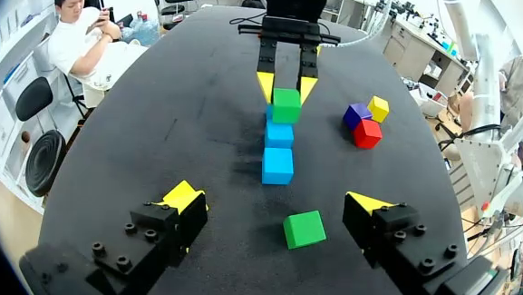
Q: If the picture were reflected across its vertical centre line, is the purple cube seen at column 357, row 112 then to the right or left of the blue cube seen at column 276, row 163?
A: left
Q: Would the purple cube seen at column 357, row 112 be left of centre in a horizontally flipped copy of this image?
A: yes
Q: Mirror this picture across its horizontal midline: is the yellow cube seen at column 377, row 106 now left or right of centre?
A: right
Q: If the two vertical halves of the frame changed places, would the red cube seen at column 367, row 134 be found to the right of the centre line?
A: no
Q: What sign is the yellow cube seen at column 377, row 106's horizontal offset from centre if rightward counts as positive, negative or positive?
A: positive
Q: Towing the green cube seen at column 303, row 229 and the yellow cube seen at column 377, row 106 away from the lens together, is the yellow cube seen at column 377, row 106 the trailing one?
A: no
